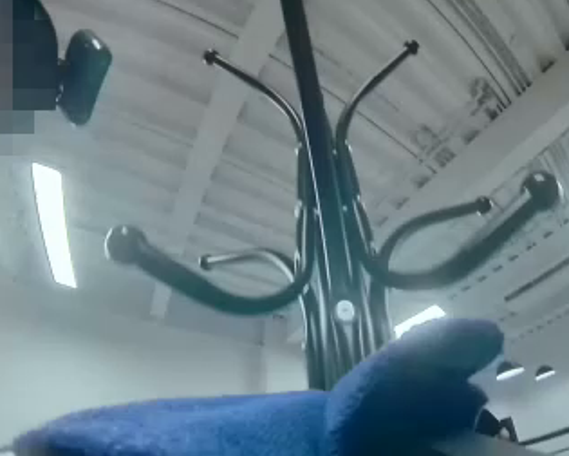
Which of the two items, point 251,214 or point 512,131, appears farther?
point 251,214

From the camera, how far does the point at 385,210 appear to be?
229.4cm

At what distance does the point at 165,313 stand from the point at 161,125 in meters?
2.278

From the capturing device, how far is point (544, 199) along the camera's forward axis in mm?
99

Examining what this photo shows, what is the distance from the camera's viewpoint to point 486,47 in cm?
127.9

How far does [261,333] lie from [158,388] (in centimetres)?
148.7

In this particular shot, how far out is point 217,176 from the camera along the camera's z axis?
2075 millimetres

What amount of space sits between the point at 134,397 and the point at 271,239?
220.5 cm

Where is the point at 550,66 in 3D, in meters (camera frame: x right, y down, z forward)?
(1.731, -1.221, 1.229)

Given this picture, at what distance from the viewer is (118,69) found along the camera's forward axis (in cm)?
148.9

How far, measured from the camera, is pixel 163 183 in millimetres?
2105

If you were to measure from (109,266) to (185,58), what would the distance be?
2.348 m

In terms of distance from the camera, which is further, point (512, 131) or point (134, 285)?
point (134, 285)

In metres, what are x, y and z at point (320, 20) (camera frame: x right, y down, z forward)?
(0.152, -1.135, 1.332)

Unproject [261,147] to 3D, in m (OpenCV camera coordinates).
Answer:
(-0.168, -0.556, 1.903)

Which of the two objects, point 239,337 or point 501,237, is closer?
point 501,237

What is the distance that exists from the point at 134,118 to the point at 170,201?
721 mm

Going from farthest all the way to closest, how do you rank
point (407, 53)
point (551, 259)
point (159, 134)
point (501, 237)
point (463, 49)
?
point (551, 259)
point (159, 134)
point (463, 49)
point (407, 53)
point (501, 237)

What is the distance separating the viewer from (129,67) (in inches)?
58.63

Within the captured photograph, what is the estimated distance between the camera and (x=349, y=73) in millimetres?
1524

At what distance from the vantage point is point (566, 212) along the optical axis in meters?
2.061

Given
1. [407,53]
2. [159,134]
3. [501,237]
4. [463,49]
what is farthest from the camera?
[159,134]

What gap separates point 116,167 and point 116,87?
621mm
